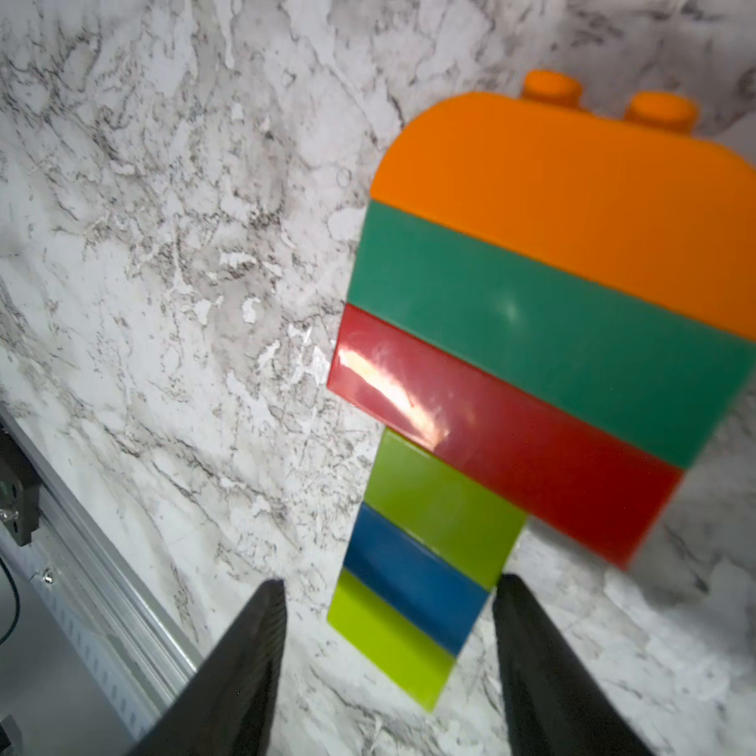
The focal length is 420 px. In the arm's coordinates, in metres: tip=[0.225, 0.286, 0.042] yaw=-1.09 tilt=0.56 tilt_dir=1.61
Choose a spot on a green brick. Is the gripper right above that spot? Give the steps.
Green brick: pixel (453, 515)
Going straight down, the gripper lands at: (409, 578)
Error right in the image ≈ 0.011 m
Error up in the image ≈ 0.020 m
Image right, in the arm's axes = (cos(yaw), sin(yaw)) = (cos(-1.09), sin(-1.09)) = (0.462, -0.887)
Image up, in the arm's axes = (-sin(yaw), cos(yaw)) = (0.887, 0.462)
Move = error right * image right + error up * image up = 0.011 * (0.462, -0.887) + 0.020 * (0.887, 0.462) = (0.023, -0.001) m
Target = tip + move = (0.225, 0.286) + (0.023, -0.001) = (0.248, 0.285) m
Distance to move = sqrt(0.023^2 + (-0.001)^2) = 0.023 m
Lined up (within 0.02 m)? 0.023 >= 0.02, so no
